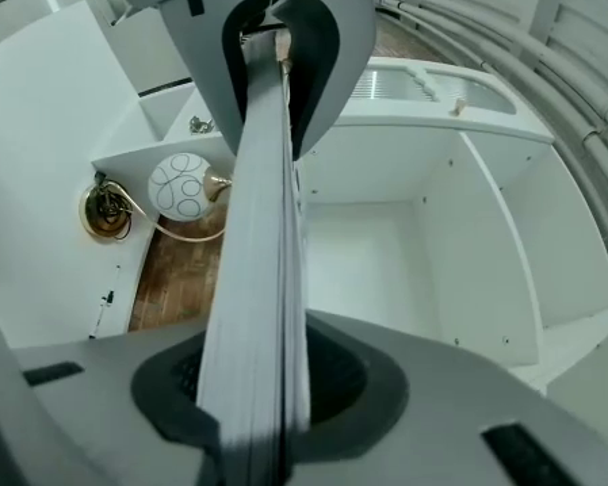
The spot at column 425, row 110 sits 29.2 cm from the camera.
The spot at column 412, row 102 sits 30.3 cm from the camera.
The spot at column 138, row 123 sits 44.8 cm from the camera.
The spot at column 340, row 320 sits 10.0 cm from the camera.
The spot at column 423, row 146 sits 34.6 cm from the camera.
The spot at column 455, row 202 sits 34.7 cm from the camera.
